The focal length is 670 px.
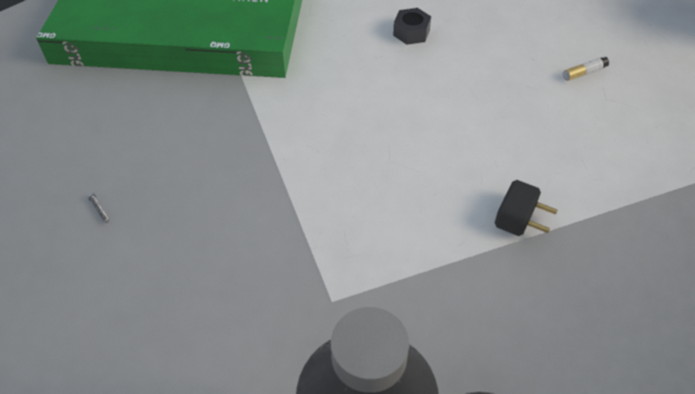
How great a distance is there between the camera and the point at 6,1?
221.7 centimetres

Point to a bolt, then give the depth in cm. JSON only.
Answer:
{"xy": [97, 207], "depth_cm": 51.2}

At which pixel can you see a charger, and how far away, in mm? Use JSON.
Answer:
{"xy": [520, 208], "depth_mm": 486}

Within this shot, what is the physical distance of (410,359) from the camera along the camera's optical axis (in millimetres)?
284

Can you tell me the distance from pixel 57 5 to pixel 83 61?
0.06 metres

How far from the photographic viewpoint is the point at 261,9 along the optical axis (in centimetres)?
61.8

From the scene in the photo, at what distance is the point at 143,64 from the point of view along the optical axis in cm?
60.8

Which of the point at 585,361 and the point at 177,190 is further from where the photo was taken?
the point at 177,190

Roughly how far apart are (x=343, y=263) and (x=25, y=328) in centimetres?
22.2

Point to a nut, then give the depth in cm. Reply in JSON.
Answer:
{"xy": [411, 25], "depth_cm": 62.6}

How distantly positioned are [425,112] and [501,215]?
0.13 meters

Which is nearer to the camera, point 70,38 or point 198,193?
point 198,193

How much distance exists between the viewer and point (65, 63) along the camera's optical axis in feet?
2.02

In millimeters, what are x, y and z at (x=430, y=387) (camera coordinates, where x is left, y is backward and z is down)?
(-36, -293, 83)

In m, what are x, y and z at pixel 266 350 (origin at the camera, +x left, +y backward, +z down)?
(0.054, -0.444, 0.102)

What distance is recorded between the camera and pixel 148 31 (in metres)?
0.60

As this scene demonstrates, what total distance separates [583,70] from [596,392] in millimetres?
298

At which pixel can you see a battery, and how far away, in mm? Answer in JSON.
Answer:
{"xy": [586, 68], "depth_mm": 600}

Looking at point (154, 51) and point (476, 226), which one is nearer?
point (476, 226)

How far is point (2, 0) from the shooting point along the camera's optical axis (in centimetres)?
221.9

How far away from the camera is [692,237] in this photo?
0.50 metres
